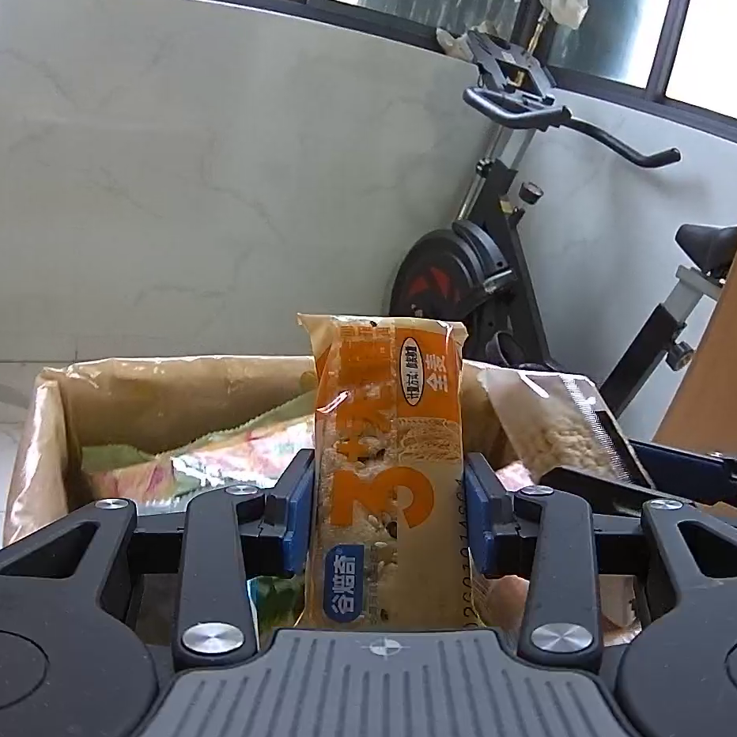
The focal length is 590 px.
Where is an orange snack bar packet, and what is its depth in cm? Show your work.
Location: (391, 537)
Opposite edges: (316, 473), (461, 472)
Span in the image = √((461 - 316)² + (473 - 472)²) = 145 px
Real span ≈ 3.3 cm
Distance from the camera = focal length × real span / span in the image = 590 × 3.3 / 145 = 13.4 cm
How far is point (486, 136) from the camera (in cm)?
177.8
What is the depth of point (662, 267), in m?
1.272
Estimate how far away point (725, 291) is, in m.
0.578
